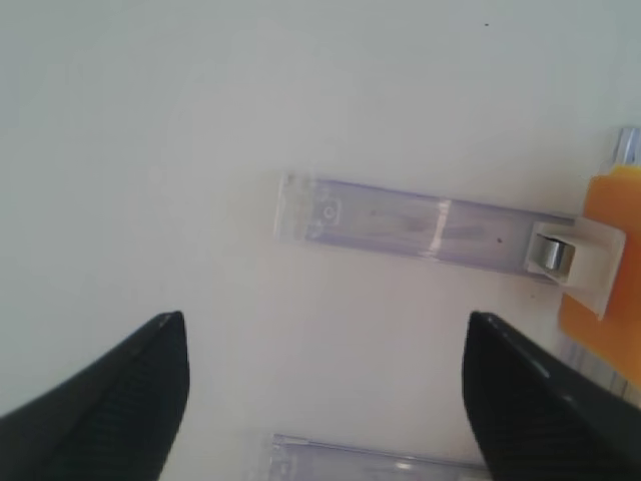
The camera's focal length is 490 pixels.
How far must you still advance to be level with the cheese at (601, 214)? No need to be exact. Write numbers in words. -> twelve centimetres
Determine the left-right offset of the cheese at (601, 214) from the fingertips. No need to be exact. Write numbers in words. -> thirteen centimetres to the right
